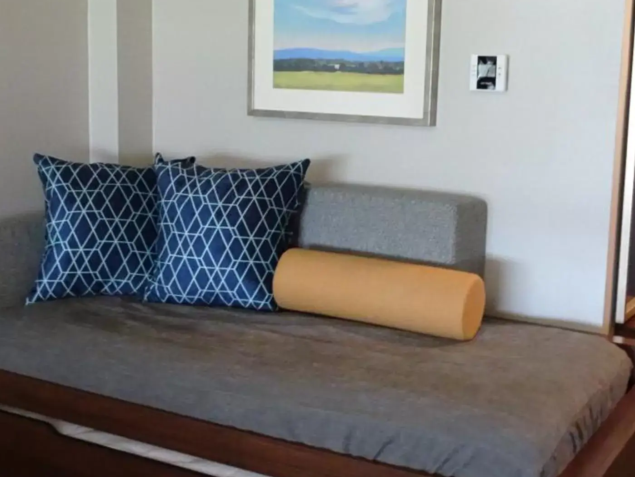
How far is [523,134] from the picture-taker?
3027mm

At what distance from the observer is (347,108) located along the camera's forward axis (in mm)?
3333

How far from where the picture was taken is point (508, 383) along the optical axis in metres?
2.29

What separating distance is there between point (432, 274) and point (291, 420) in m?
0.69

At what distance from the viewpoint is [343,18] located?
330 cm

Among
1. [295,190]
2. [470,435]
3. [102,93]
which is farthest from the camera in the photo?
[102,93]

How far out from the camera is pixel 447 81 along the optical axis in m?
3.14

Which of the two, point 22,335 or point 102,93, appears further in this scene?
point 102,93

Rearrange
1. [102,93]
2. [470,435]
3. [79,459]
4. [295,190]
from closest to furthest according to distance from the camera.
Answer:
[470,435] < [79,459] < [295,190] < [102,93]

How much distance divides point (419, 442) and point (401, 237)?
0.97m

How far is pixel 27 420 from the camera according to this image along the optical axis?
2731 mm

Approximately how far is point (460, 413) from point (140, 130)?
206cm

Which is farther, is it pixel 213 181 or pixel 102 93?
pixel 102 93

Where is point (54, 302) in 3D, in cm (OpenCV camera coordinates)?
(-83, 20, 303)

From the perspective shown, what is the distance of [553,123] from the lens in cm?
297

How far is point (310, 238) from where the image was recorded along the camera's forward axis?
10.4 feet

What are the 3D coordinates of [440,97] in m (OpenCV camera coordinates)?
(0.41, -0.47, 3.16)

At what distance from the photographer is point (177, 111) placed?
3.75 m

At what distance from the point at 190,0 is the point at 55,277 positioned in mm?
1243

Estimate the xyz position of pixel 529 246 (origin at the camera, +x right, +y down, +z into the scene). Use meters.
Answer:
(0.69, 0.03, 3.07)

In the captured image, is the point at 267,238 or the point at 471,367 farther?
the point at 267,238

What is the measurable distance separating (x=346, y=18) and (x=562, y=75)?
0.80 meters

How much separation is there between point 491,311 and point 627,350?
494mm
